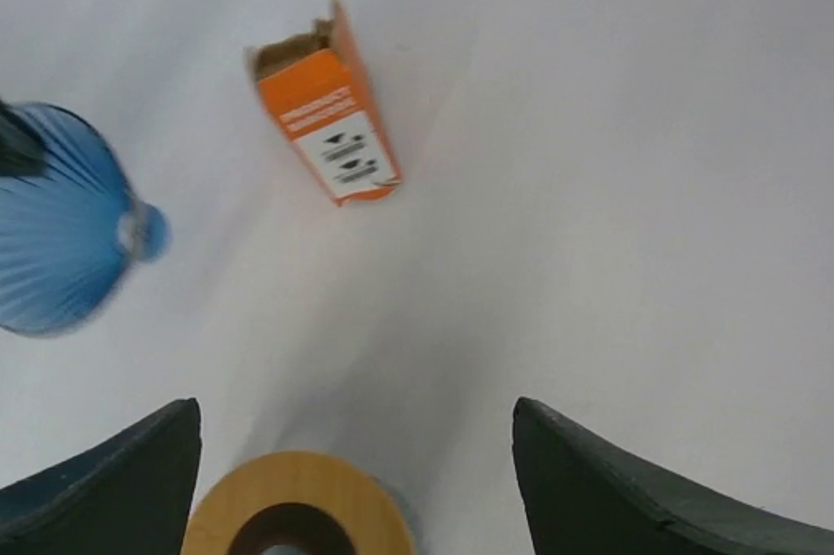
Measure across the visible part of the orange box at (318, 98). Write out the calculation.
True size ≈ 11.6 cm
Endpoints: (295, 36), (356, 200)
Size in the image = √((356 − 295)² + (200 − 36)²) = 175 px
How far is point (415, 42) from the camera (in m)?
0.50
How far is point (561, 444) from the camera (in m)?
0.11
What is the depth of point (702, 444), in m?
0.38
